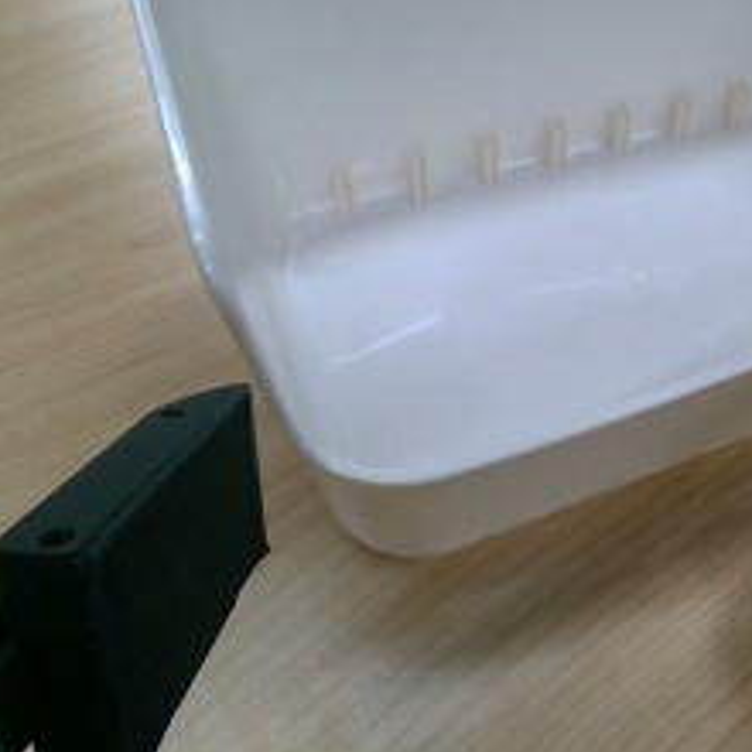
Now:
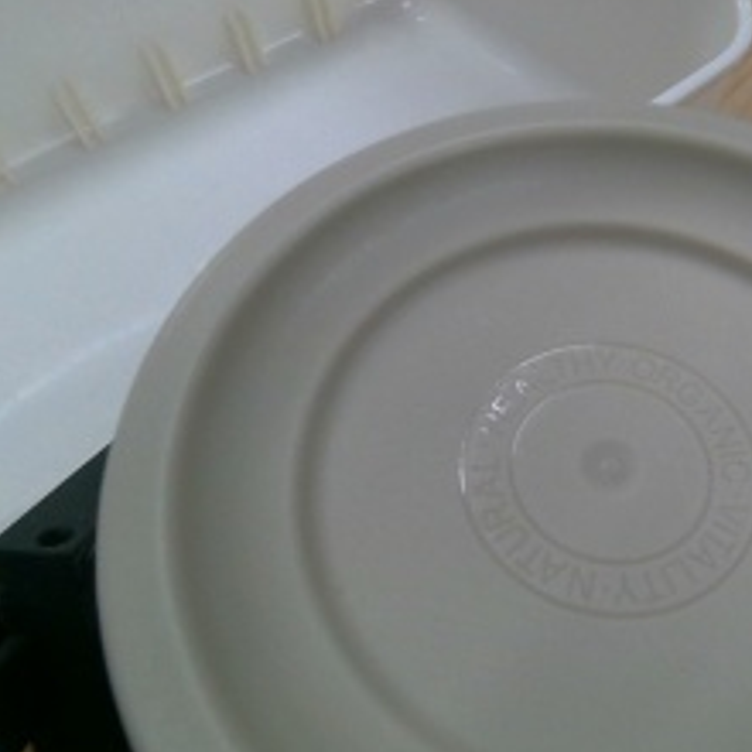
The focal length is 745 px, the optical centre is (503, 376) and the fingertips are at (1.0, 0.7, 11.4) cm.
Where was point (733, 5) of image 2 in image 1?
out of view
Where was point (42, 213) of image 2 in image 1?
[515, 207]
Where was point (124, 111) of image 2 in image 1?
[587, 147]
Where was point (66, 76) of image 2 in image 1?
[561, 115]
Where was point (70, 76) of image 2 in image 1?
[563, 115]
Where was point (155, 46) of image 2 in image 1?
[623, 107]
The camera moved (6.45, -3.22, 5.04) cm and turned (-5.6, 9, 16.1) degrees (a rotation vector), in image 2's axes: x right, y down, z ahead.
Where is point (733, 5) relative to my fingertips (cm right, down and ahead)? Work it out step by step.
In image 1: out of view, so can't triangulate
Depth ≈ 14.9 cm
Right of the camera = (x - centre x) · depth / focal length = (733 - 503) · 14.9 / 745 = 4.6 cm
Down from the camera = (y - centre y) · depth / focal length = (5 - 376) · 14.9 / 745 = -7.4 cm
From the fingertips = (right, down, depth) - fingertips = (4.6, -7.4, 14.9) - (1.0, 0.7, 11.4) = (3.6, -8.1, 3.5) cm
Would closing now pinch that exact spot? no
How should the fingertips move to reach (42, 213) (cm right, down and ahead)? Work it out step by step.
In image 1: (515, 207)
Lens distortion: small
Corrected for the turn = (515, 207) rotated by (5.6, -9, -16.1) degrees = (337, 146)
Disparity in x = 337 - 42 = 295 px
Pixels from centre = 337 - 503 = -166 px
Depth = (focal length · move right - pixels from centre · move ahead) / disparity = (745 · 6.45 - (-166) · 5.04) / 295 = (4805.25 - (-836.64)) / 295 = 5641.89 / 295 = 19.1 cm
Right of the camera ≈ -11.9 cm
Down from the camera ≈ -4.3 cm
From the fingertips = (right, down, depth) - fingertips = (-11.9, -4.3, 19.1) - (1.0, 0.7, 11.4) = (-12.9, -5.0, 7.7) cm
Would closing now pinch that exact spot? no
